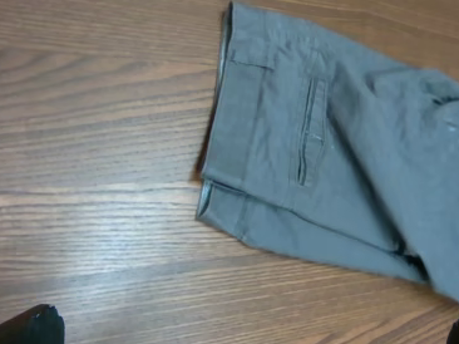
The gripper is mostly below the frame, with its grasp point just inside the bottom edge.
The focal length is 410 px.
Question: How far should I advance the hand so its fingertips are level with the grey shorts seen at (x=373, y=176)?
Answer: 34.9 cm

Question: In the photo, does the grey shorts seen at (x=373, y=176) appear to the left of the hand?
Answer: nope

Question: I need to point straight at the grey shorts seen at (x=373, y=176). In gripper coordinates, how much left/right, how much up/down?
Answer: 13.0 cm right / 12.3 cm down

